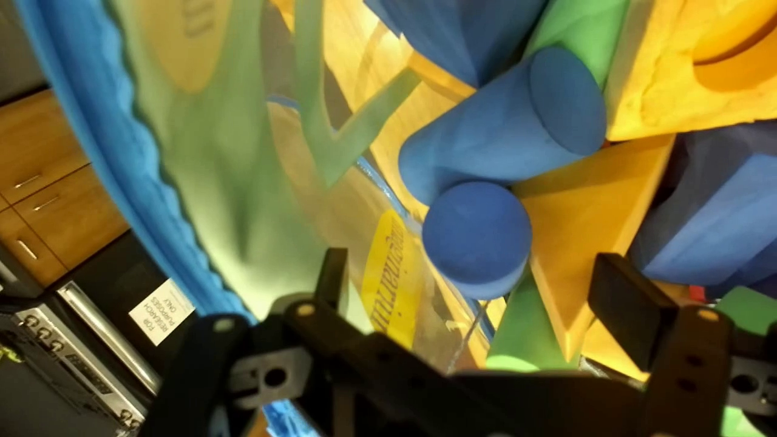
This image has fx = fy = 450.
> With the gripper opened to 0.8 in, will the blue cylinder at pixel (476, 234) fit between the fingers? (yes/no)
no
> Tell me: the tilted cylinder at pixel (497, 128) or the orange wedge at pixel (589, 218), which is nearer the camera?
the tilted cylinder
